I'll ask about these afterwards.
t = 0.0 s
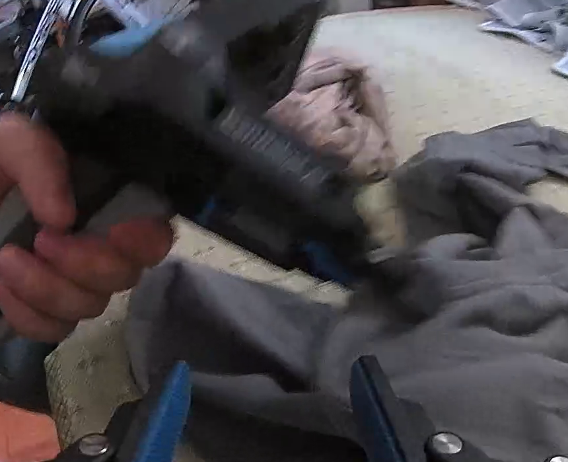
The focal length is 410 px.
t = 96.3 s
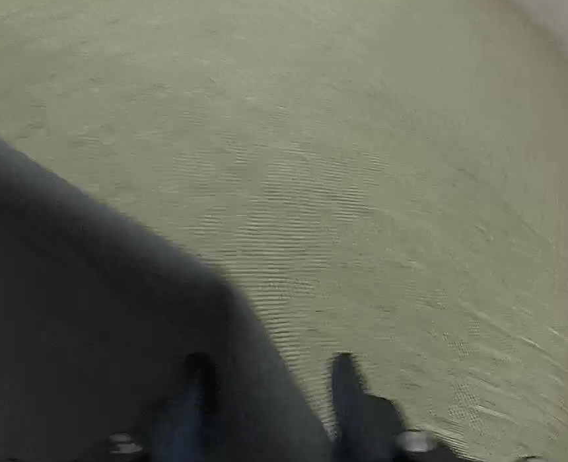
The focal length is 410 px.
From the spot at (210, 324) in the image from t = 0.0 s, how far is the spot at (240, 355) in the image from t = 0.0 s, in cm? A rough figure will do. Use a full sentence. The actual distance between the spot at (210, 324) in the image from t = 0.0 s and the spot at (240, 355) in the image from t = 0.0 s is close to 3 cm.
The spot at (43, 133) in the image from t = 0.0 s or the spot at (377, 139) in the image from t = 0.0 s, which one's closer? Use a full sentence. Between the spot at (377, 139) in the image from t = 0.0 s and the spot at (43, 133) in the image from t = 0.0 s, the one more in the foreground is the spot at (43, 133) in the image from t = 0.0 s.
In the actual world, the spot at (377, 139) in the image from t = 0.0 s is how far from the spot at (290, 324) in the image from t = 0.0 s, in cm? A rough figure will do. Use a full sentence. Taking depth into account, the spot at (377, 139) in the image from t = 0.0 s and the spot at (290, 324) in the image from t = 0.0 s are 22 cm apart.
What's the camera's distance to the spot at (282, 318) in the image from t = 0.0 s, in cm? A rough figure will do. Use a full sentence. The estimated depth of the spot at (282, 318) in the image from t = 0.0 s from the camera is 27 cm.
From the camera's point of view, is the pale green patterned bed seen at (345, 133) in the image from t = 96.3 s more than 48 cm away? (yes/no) No.
